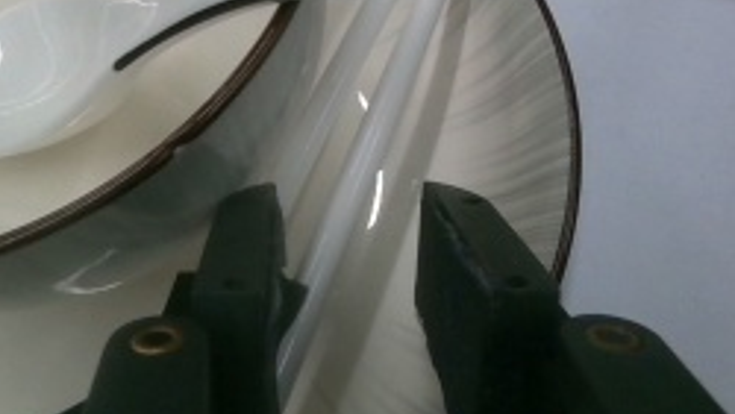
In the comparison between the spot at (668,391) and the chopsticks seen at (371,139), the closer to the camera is the spot at (668,391).
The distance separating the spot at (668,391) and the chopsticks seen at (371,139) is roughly 3.8 inches.
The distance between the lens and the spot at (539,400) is 3.0 inches.
